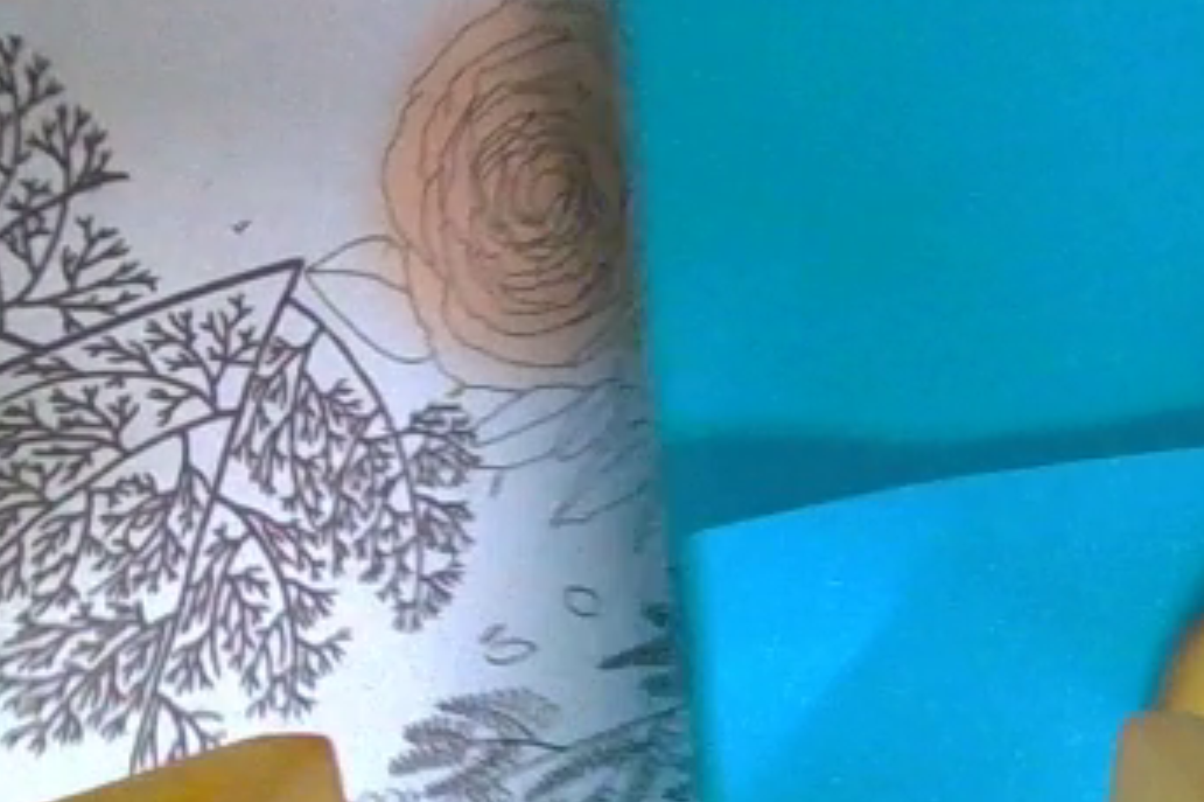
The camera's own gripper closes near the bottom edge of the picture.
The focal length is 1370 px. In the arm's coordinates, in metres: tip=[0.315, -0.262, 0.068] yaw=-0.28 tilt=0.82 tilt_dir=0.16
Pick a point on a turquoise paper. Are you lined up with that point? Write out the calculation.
Turquoise paper: at (1114, 257)
Where the gripper would land if lowered vertically: (340, 598)
Error right in the picture ≈ 0.057 m
Error up in the picture ≈ 0.032 m
Picture right, in the arm's axes = (cos(yaw), sin(yaw)) = (cos(-0.28), sin(-0.28)) = (0.961, -0.276)
Picture up, in the arm's axes = (-sin(yaw), cos(yaw)) = (0.276, 0.961)
Move = error right * picture right + error up * picture up = 0.057 * (0.961, -0.276) + 0.032 * (0.276, 0.961) = (0.064, 0.015) m
Goal = tip + move = (0.315, -0.262) + (0.064, 0.015) = (0.379, -0.247) m
Distance to move = sqrt(0.064^2 + 0.015^2) = 0.066 m
Lined up (within 0.02 m)? 0.066 >= 0.02, so no
